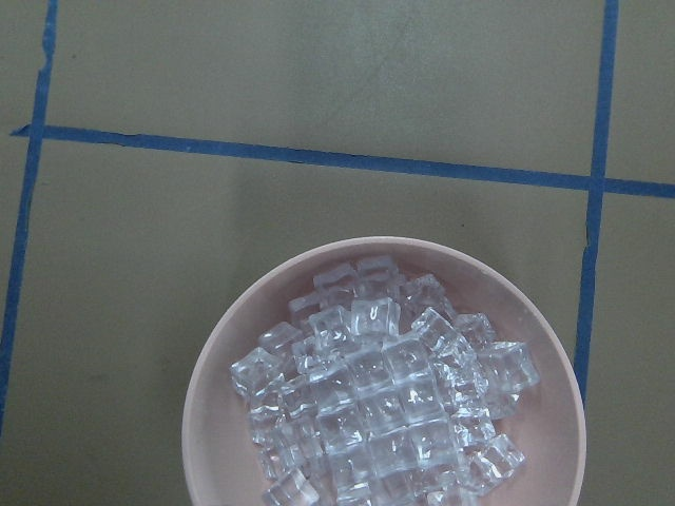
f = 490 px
1. How far apart are pixel (514, 238) and pixel (307, 249) in real space, point to point?
[A] 7.9 cm [B] 48.8 cm [C] 14.5 cm [D] 26.6 cm
[C] 14.5 cm
2. How far is it from pixel (504, 142) over to pixel (660, 189)?
[A] 11.3 cm [B] 21.5 cm
[A] 11.3 cm
3. How far off is pixel (247, 140) from whoever took this picture?
[A] 35.1 cm [B] 17.2 cm
[A] 35.1 cm
